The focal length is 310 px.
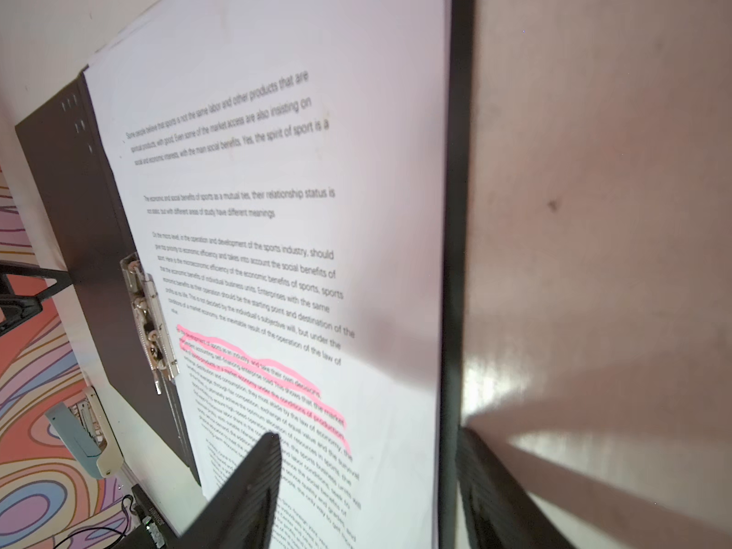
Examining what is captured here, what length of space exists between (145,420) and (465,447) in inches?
16.09

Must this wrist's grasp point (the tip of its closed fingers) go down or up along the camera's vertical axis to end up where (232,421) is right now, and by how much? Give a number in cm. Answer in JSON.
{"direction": "down", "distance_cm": 3.8}

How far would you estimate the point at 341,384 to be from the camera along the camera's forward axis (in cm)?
12.3

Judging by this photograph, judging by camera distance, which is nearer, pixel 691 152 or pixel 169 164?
pixel 691 152

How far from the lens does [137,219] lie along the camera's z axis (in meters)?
0.197

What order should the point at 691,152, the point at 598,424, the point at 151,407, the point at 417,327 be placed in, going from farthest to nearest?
the point at 151,407, the point at 417,327, the point at 598,424, the point at 691,152

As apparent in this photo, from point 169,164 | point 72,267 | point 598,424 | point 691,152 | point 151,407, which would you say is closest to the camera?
point 691,152

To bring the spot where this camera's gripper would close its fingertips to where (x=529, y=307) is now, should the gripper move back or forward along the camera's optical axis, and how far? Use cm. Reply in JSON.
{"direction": "back", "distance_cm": 2.2}

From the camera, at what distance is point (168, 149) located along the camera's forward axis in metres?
0.149

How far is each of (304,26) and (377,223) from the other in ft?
0.181

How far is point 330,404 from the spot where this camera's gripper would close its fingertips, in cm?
3.9

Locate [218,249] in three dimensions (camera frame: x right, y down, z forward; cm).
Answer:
(-7.1, -1.1, 14.8)

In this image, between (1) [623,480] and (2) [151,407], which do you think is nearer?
(1) [623,480]

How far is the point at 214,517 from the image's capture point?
63 mm

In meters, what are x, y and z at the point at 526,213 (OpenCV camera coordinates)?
(0.035, -0.012, 0.067)

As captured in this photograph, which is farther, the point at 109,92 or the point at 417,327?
the point at 109,92

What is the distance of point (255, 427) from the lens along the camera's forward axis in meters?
0.180

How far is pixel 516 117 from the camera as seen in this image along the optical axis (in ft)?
0.207

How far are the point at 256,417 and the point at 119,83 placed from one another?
184mm

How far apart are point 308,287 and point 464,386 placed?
0.207ft

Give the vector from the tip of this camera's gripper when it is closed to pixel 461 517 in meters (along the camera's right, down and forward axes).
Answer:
(0.033, 0.027, 0.010)

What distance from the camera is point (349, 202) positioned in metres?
0.094

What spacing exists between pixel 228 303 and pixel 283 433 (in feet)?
0.233

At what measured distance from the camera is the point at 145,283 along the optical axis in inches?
8.36

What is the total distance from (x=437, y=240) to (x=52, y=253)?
564 millimetres

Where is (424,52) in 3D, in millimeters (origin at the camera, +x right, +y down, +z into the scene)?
(13, -47, 70)

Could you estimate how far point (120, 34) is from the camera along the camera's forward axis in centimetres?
14.5
